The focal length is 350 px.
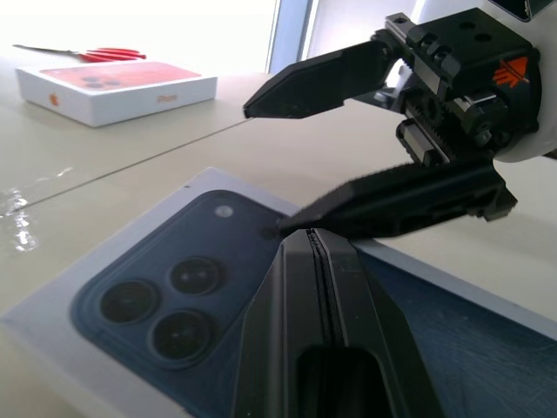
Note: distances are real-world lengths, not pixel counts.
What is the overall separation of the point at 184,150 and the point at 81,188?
9.6 cm

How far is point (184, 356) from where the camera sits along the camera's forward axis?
0.274ft

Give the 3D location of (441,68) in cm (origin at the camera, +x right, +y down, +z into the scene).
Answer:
(5.7, -5.0, 11.9)

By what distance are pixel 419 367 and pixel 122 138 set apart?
11.32 inches

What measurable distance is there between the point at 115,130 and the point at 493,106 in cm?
28.0

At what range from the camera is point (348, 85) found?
169 mm

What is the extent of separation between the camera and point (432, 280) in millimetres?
118

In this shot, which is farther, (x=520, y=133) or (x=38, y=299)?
(x=520, y=133)

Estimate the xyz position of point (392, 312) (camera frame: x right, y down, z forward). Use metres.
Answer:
(0.021, 0.019, 0.064)

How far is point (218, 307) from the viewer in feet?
0.314

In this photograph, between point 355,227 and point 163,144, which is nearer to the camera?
point 355,227

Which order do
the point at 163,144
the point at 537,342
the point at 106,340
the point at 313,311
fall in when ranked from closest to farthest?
the point at 313,311
the point at 106,340
the point at 537,342
the point at 163,144

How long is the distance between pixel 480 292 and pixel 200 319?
3.81 inches

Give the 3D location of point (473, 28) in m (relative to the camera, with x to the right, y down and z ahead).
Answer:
(0.070, -0.066, 0.122)

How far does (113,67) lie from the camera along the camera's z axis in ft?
1.158

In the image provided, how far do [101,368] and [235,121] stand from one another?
323 millimetres

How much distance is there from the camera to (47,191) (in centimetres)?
20.3

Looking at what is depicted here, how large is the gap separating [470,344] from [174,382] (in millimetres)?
86

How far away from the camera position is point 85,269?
10.1cm

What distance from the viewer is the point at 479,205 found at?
125 mm

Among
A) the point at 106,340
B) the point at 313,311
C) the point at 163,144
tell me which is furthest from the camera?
the point at 163,144

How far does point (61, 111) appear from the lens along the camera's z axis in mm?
294

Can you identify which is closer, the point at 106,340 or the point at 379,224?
the point at 106,340
